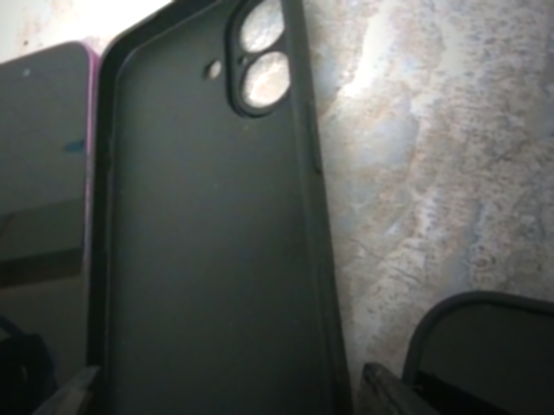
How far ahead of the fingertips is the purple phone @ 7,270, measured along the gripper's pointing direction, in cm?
approx. 7.4 cm

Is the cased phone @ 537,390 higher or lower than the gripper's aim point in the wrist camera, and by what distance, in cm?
up by 0.5 cm

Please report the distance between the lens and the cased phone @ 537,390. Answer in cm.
approx. 8.9 cm

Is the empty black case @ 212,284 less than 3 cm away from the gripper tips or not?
no

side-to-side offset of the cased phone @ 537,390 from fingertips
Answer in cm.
right by 5.2 cm

